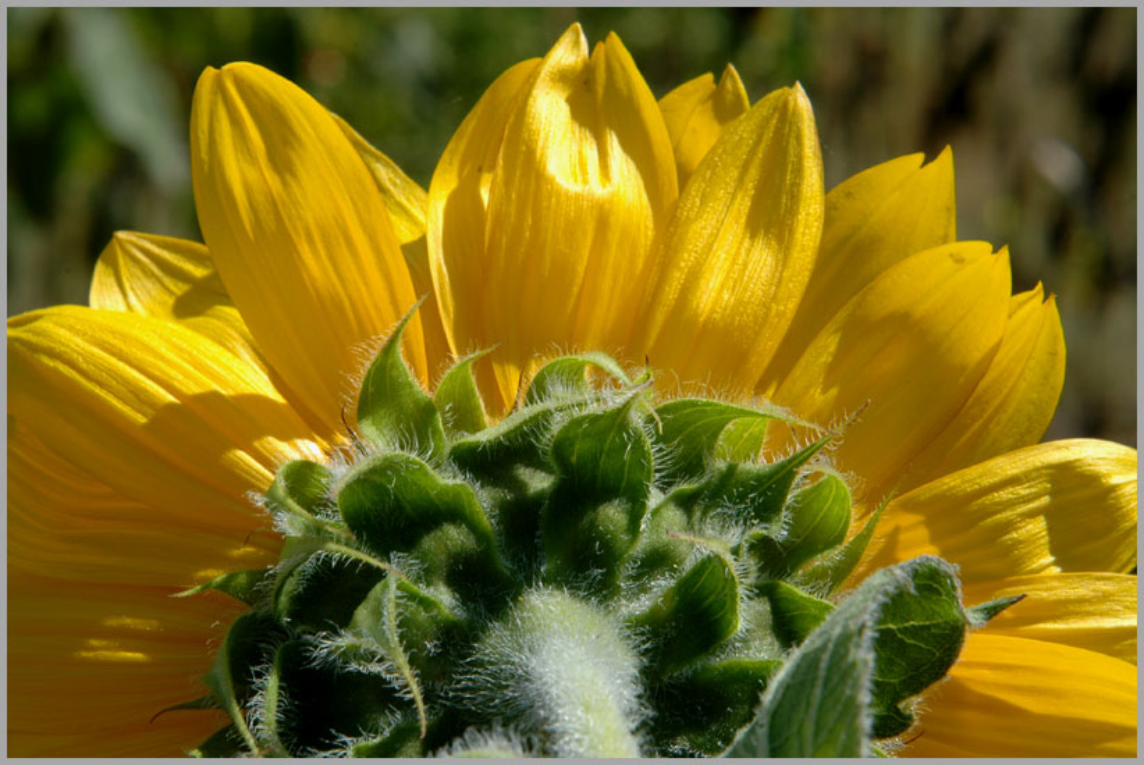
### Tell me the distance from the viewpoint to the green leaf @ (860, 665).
15 centimeters

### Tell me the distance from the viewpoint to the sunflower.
20 centimeters

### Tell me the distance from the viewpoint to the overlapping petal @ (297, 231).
20 centimeters

